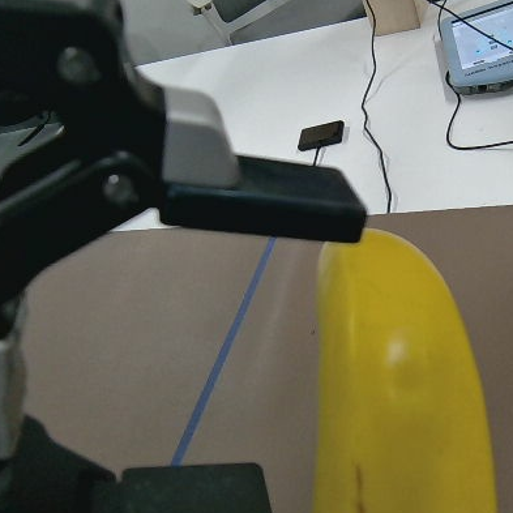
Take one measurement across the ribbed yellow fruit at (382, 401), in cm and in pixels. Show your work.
Actual size: about 3.8 cm
Edge pixels: (320, 401), (483, 401)
Size in pixels = 483 - 320 = 163 px
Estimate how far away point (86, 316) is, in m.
0.690
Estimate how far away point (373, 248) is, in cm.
16.3
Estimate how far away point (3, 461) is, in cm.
12.1
